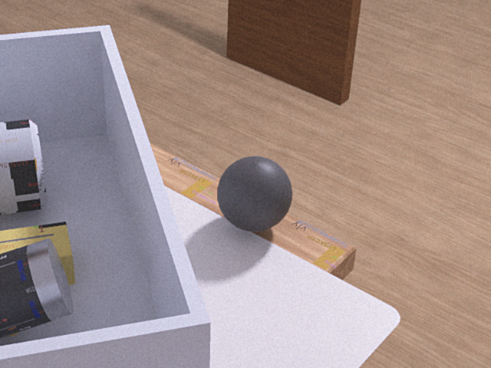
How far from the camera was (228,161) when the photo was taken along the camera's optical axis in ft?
7.052

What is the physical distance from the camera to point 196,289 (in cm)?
54.8

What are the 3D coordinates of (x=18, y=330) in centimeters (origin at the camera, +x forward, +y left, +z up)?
(62.6, 16.3, -10.5)

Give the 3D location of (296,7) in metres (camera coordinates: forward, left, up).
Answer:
(2.313, -0.135, 0.468)

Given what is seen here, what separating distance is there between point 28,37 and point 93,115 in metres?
0.106

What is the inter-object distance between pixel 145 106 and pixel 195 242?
1.605 m

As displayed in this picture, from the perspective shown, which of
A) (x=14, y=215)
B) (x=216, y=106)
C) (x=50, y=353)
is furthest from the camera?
(x=216, y=106)

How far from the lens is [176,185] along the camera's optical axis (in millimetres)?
832

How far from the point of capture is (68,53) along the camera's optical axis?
32.50 inches

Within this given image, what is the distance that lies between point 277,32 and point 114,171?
63.78 inches

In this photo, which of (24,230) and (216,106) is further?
(216,106)

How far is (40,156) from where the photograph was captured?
74.4cm

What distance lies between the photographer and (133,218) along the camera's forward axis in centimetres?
76.5

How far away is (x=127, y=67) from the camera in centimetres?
250.0

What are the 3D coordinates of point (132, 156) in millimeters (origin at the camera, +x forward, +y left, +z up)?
(709, 92, 23)

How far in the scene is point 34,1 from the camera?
9.258 ft

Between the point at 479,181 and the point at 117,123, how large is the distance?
1506mm

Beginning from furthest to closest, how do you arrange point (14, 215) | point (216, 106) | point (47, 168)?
1. point (216, 106)
2. point (47, 168)
3. point (14, 215)

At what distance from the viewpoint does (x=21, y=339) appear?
0.665 meters

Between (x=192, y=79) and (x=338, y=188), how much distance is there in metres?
0.617

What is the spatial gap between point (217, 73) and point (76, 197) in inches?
67.77

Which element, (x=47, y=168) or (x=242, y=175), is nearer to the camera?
(x=242, y=175)

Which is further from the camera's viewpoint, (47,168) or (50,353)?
(47,168)
